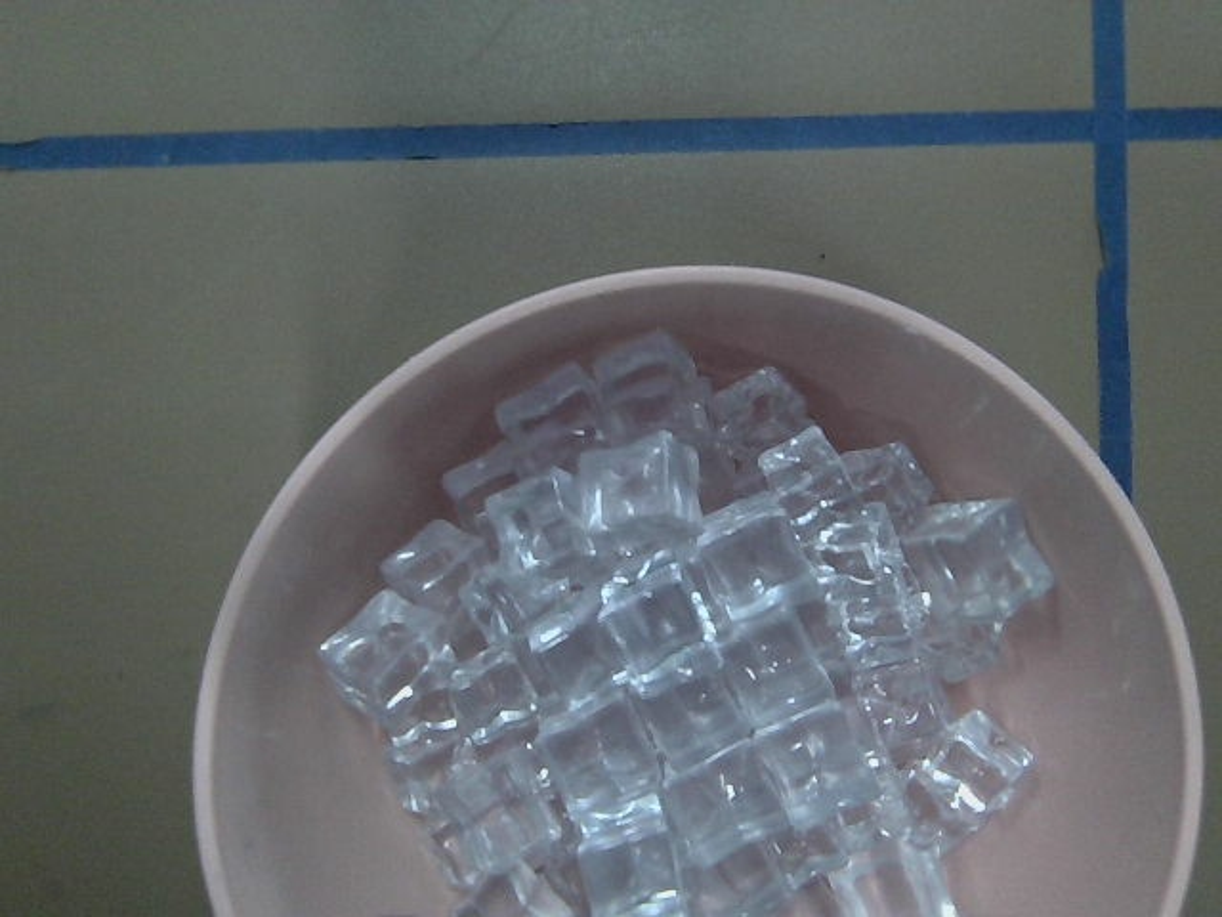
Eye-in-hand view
(1) The ice at pixel 978,564 — how wide is it in reality?
Solution: 27mm
(2) Depth of the ice at pixel 978,564 from the viewer?
Solution: 208mm
